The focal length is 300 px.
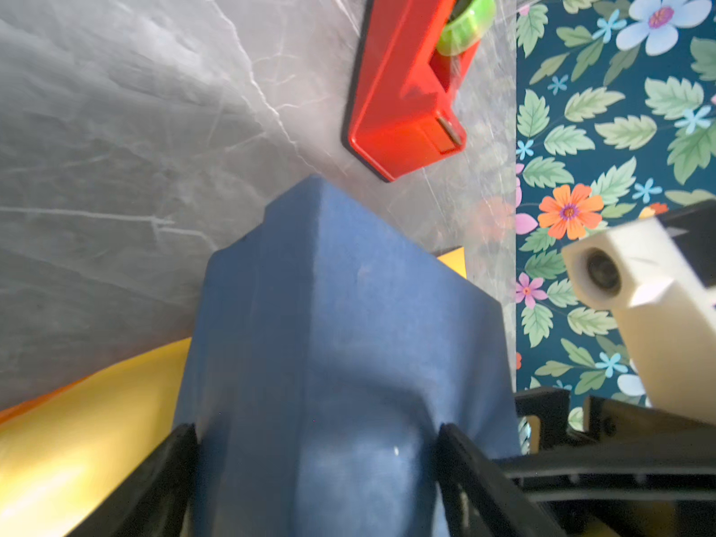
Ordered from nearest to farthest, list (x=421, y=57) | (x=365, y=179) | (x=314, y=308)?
(x=314, y=308)
(x=421, y=57)
(x=365, y=179)

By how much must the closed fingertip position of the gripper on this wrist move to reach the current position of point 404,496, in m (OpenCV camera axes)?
(0.023, 0.006, -0.014)

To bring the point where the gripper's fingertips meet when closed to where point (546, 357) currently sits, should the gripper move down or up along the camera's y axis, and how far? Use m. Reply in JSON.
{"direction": "down", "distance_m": 0.100}

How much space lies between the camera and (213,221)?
14.2 cm

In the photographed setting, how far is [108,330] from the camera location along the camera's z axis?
0.356 ft

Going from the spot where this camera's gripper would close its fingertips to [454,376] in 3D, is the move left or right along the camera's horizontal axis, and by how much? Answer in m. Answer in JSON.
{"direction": "right", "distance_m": 0.045}

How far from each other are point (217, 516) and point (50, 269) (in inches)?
3.84

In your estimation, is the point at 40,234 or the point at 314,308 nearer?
the point at 314,308

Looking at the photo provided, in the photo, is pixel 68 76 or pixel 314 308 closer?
pixel 314 308

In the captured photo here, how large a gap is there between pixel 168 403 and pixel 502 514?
0.412 ft

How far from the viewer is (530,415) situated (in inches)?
6.16

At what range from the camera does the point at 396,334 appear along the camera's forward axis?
0.092 m

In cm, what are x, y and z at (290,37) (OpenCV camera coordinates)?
(-4.2, -13.1, 17.9)

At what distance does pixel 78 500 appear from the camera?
0.097 metres

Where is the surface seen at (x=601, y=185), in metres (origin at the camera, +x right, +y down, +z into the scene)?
(0.395, -0.127, 0.541)

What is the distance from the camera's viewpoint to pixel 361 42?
230 millimetres

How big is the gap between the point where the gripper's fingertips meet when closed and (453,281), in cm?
7.7

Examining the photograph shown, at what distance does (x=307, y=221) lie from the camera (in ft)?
0.260

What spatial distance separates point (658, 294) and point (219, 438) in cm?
13.8

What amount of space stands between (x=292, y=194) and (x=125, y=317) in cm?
9.0

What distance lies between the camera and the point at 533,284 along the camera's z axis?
0.593 meters

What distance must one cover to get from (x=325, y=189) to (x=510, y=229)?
54.8 centimetres

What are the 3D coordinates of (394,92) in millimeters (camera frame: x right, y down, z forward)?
(22, -105, 196)

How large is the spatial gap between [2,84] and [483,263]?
1.542 ft

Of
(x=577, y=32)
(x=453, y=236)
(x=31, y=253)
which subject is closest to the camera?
(x=31, y=253)

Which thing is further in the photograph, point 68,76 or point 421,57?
point 421,57

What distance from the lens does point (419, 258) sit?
11.4 cm
